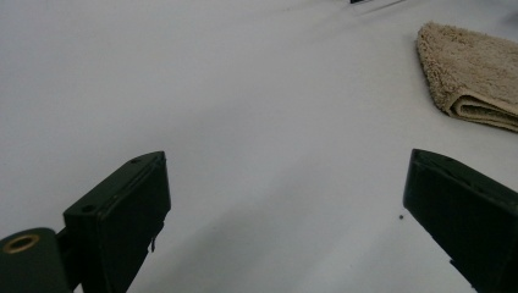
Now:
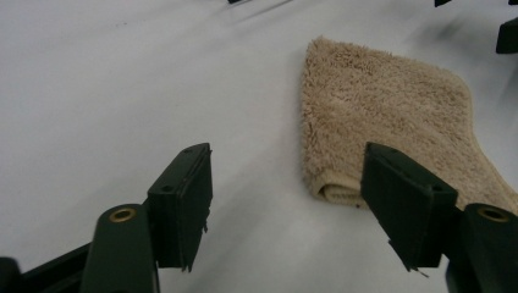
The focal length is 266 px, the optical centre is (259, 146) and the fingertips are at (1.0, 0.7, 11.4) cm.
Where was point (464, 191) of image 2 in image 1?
out of view
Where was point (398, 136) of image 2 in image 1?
[503, 79]
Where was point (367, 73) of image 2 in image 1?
[469, 46]
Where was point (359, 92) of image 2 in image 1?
[466, 55]
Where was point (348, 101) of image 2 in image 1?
[460, 60]
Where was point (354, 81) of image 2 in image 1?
[461, 49]
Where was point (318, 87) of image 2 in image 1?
[437, 49]
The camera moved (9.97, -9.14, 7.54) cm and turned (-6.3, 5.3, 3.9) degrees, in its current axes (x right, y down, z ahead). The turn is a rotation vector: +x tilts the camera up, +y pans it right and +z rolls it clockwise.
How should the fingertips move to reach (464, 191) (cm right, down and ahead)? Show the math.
Same point in image 1: out of view, so can't triangulate
Depth ~ 15.1 cm
Right of the camera ~ 11.8 cm
Down from the camera ~ 2.6 cm
From the fingertips = (right, down, depth) - fingertips = (11.8, 2.6, 15.1) - (1.0, 0.7, 11.4) = (10.8, 1.9, 3.7) cm
Between the fingers? no
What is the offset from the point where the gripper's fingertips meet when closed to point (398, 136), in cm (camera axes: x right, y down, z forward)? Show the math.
Same point in image 1: (503, 79)
Lens distortion: small
Without the rotation = (503, 79) rotated by (6.3, -5.3, -3.9) degrees = (463, 38)
Shift in y = 38 - 136 = -98 px
Pixels from centre = 38 - 146 = -108 px
Depth = (focal length * move down - pixels from centre * move ahead) / shift = (266 * (-9.14) - (-108) * 7.54) / (-98) = (-2431.24 - (-814.32)) / (-98) = -1616.92 / (-98) = 16.5 cm
Right of the camera = (x - centre x) * depth / focal length = (398 - 259) * 16.5 / 266 = 8.6 cm
Down from the camera = (y - centre y) * depth / focal length = (136 - 146) * 16.5 / 266 = -0.6 cm
From the fingertips = (right, down, depth) - fingertips = (8.6, -0.6, 16.5) - (1.0, 0.7, 11.4) = (7.6, -1.3, 5.1) cm
Between the fingers? no
